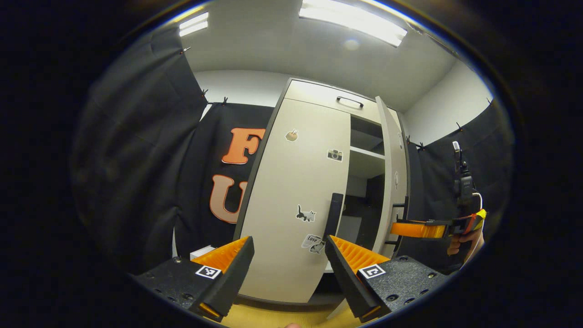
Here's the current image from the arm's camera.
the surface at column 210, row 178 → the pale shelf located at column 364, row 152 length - 33.1 in
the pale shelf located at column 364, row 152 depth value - 16.9 in
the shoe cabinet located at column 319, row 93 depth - 19.7 in
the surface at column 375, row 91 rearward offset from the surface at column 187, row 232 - 42.7 in
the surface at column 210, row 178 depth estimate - 31.9 in
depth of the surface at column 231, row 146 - 34.4 in
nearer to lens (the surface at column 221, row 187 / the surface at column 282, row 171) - the surface at column 282, row 171
